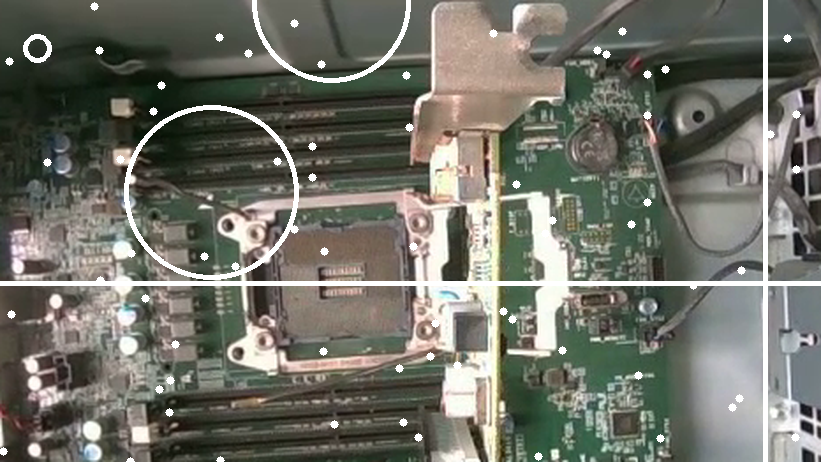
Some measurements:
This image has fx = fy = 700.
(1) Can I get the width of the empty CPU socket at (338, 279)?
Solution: 85 millimetres
